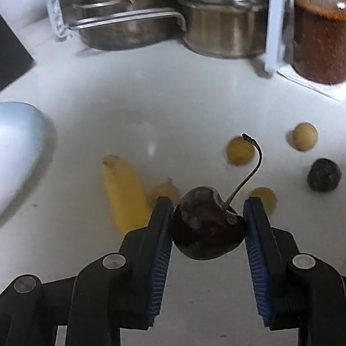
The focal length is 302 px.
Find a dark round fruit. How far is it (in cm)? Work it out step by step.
Pixel: (323, 173)
Endpoints: (318, 192), (330, 159)
Size in pixels = √((330 - 318)² + (192 - 159)²) = 35 px
Physical size ≈ 2.9 cm
Depth = focal length × physical size / size in pixels = 302 × 2.9 / 35 = 25.0 cm
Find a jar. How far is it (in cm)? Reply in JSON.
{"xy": [329, 30], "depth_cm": 32.7}
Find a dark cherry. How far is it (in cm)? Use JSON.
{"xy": [206, 230], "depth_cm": 10.5}
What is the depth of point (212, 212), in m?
0.107
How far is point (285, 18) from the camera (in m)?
0.345
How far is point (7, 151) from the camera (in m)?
0.279
